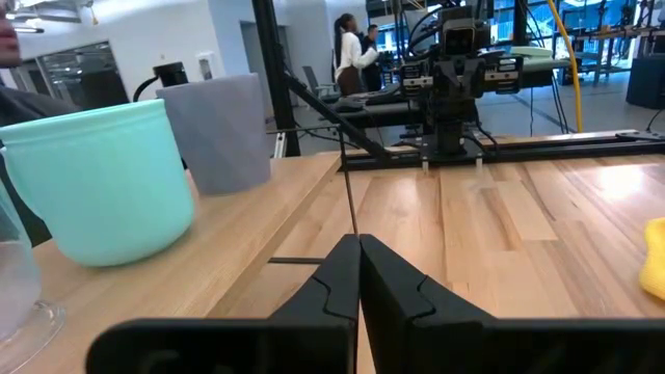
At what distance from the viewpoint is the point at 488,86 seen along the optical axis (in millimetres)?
537

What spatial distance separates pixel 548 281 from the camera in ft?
1.146

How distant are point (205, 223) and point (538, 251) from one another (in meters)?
0.373

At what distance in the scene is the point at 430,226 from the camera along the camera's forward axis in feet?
1.603

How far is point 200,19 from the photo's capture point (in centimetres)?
489.1

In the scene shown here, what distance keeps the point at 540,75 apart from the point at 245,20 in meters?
5.509

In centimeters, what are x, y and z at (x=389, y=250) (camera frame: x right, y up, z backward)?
(1.6, -1.6, -9.2)

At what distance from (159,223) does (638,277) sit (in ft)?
1.430

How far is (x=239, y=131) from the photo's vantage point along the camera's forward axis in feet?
0.930

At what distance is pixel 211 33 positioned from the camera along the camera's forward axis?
4962 millimetres

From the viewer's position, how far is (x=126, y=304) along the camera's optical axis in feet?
0.543

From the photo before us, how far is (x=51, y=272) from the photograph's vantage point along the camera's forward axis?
21.0 centimetres

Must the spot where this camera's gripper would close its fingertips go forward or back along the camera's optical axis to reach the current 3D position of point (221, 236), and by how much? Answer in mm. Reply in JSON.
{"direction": "forward", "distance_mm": 113}

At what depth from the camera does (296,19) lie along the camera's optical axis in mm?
5215

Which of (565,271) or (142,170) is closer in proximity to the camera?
(142,170)

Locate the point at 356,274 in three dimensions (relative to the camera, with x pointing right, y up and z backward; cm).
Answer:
(0.6, -1.9, -7.6)

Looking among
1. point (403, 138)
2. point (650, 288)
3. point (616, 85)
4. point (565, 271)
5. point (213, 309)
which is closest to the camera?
point (213, 309)

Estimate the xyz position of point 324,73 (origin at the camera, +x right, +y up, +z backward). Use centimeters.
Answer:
(-8.9, 189.2, -546.2)

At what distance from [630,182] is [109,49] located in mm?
6151

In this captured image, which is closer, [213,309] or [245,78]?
[213,309]

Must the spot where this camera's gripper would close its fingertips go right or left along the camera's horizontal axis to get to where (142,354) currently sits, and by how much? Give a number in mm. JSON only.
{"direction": "left", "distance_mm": 31}

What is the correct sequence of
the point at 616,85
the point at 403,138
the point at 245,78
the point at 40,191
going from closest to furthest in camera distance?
1. the point at 40,191
2. the point at 245,78
3. the point at 403,138
4. the point at 616,85

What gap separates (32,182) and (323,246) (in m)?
0.349

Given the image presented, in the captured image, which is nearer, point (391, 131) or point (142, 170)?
point (142, 170)

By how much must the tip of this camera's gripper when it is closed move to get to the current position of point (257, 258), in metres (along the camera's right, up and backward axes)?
(-0.052, -0.020, -0.084)

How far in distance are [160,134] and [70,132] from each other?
1.73 inches

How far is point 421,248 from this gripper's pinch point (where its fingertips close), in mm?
352
